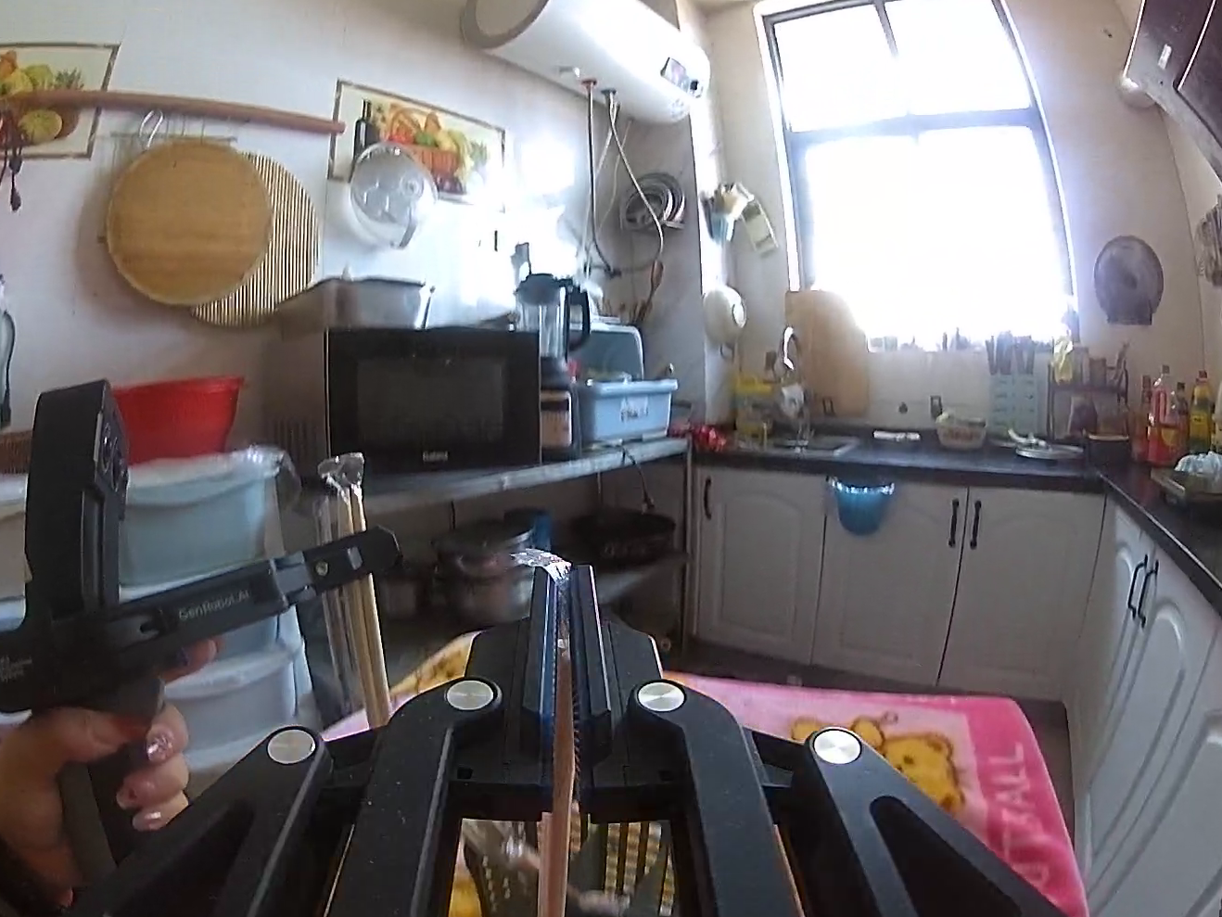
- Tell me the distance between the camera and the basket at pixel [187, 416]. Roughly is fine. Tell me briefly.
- Approximately 736 millimeters.
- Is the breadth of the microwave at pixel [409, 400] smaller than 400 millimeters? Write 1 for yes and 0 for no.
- 1
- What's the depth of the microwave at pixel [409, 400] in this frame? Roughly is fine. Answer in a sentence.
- It's roughly 948 millimeters from the lens.
